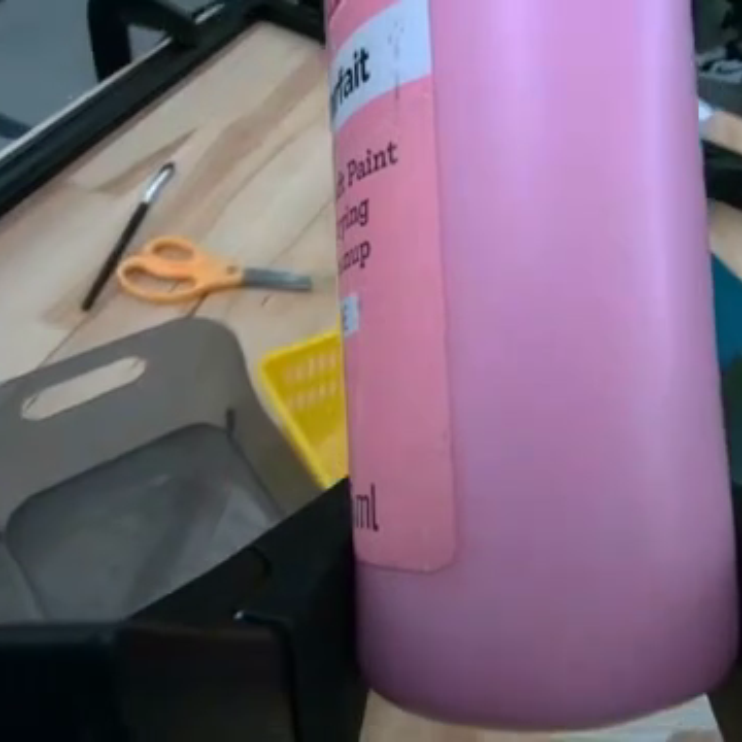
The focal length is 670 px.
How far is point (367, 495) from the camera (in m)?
0.08
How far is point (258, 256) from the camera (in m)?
0.48
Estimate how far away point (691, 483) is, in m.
0.07
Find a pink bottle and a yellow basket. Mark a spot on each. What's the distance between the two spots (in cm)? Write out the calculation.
Pink bottle: at (543, 516), depth ~ 6.8 cm
Yellow basket: at (299, 369), depth ~ 37.8 cm
Gap in the image plane ~ 10.6 cm
Depth gap = 37.8 - 6.8 = 31.0 cm
Total distance = sqrt(gap in the image plane**2 + depth gap**2) = sqrt(10.6**2 + 31.0**2) = 32.8 cm
